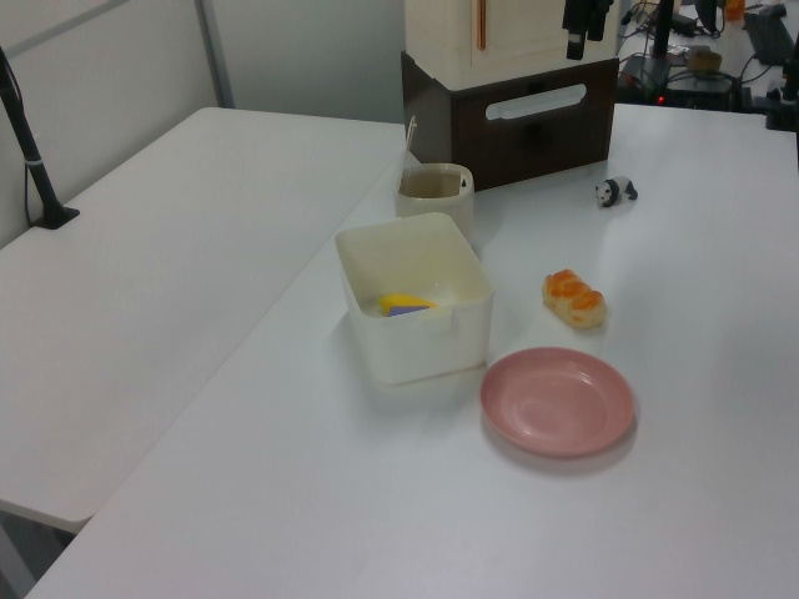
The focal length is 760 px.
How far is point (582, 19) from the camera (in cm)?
99.5
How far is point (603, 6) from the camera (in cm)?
107.6
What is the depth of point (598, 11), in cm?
109.1
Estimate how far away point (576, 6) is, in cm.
98.9
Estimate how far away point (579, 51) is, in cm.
103.9
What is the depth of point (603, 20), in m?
1.093
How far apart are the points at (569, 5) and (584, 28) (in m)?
0.040
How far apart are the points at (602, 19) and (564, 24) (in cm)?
12.0
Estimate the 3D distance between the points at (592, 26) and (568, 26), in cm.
12.1
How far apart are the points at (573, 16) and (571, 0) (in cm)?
3.7
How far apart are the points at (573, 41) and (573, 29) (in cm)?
2.9
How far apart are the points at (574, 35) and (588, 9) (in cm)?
3.7
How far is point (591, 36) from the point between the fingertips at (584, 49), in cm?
4.4
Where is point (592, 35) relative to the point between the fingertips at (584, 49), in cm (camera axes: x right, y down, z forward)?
1.8, -2.9, 2.8
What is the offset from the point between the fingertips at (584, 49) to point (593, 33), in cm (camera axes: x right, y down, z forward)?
1.9, -3.2, 2.5
